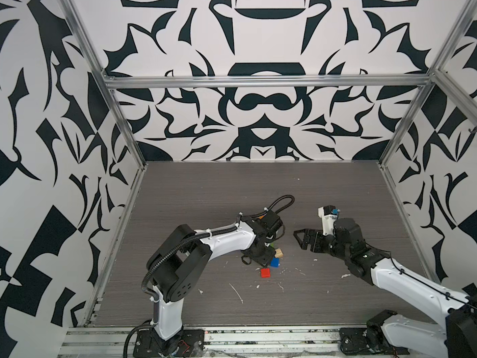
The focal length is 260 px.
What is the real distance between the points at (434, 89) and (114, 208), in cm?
133.0
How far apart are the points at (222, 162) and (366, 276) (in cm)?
85.6
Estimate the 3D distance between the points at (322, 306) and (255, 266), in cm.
25.2
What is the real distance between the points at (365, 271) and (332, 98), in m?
0.70
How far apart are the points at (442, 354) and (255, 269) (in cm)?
54.3
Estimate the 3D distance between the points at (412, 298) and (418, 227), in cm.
62.5
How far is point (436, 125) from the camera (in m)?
0.93
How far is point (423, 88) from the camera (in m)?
0.96
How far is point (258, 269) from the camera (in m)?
0.90
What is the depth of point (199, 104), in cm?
105.5
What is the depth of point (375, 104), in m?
1.05
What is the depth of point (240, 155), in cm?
125.4
